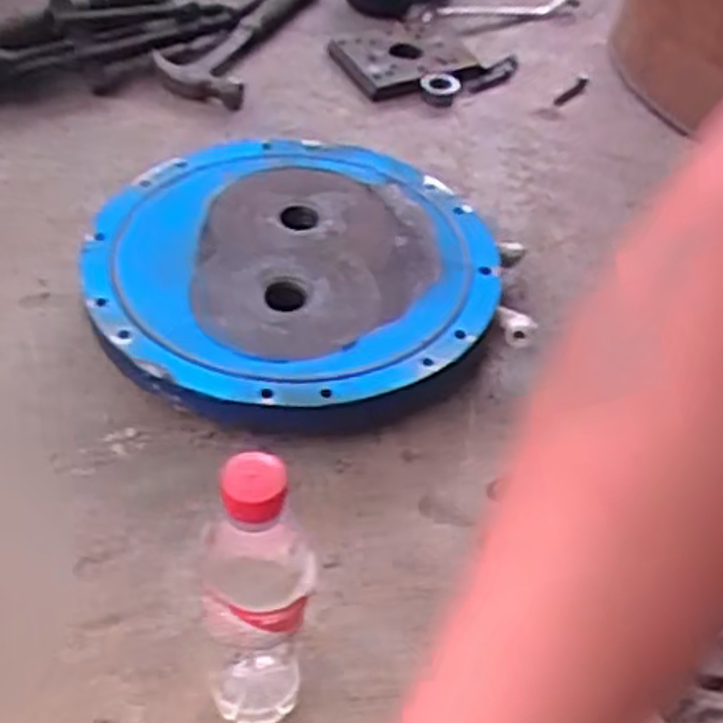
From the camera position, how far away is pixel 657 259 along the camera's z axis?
306mm

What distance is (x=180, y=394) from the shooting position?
0.741 meters

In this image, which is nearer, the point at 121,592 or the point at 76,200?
the point at 121,592

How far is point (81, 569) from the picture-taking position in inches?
26.68

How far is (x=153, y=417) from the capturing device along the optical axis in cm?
78.8

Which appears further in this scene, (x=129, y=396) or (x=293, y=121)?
(x=293, y=121)

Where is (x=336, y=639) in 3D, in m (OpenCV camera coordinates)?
(-0.017, 0.190, 0.649)

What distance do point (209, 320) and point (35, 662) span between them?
305 mm

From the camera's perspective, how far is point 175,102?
1.223 m

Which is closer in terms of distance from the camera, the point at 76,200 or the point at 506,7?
the point at 76,200

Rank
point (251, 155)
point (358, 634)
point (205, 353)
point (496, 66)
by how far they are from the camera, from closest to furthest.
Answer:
point (358, 634) < point (205, 353) < point (251, 155) < point (496, 66)

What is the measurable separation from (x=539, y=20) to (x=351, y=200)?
0.694m

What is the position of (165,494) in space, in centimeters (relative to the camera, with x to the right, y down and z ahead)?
(-15.1, 10.3, 73.4)

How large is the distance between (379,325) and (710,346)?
1.686 ft

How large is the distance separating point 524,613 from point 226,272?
603mm

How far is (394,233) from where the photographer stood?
2.990 ft

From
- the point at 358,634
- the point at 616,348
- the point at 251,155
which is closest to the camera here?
the point at 616,348

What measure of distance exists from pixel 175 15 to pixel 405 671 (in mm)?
1015

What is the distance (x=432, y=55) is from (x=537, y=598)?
116.9cm

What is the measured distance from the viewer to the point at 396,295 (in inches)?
33.52

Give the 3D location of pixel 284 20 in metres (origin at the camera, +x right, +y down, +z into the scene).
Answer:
(-0.115, -0.506, 1.457)

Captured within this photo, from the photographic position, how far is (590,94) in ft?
4.217

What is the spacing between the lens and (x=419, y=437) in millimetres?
792
